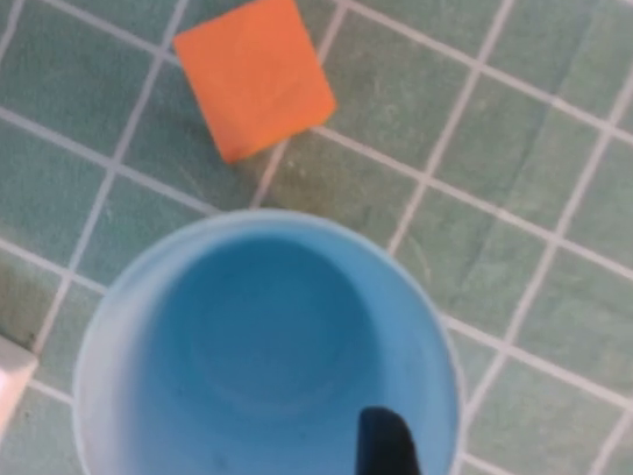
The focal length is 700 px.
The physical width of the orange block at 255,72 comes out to 35 mm.
